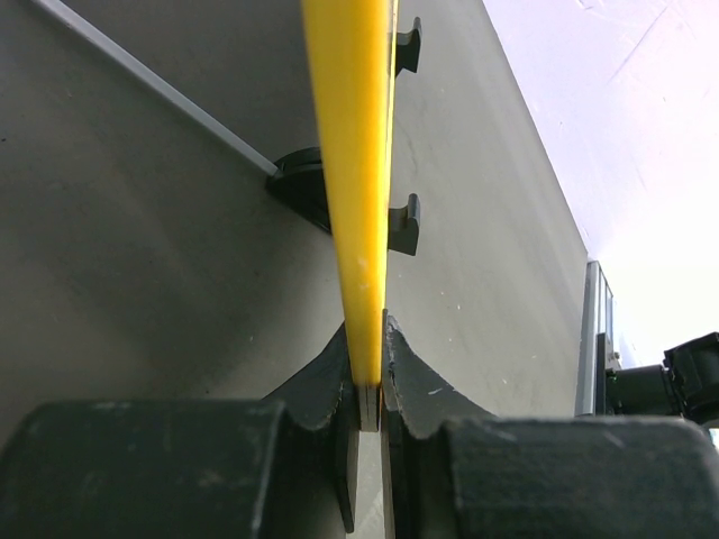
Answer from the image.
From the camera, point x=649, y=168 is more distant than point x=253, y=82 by 18.6 inches.
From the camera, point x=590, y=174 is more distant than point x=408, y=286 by 17.9 inches.
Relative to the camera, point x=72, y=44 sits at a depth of 5.2 inches.
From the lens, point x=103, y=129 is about 5.2 inches away.
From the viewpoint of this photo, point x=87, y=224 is 4.7 inches away.
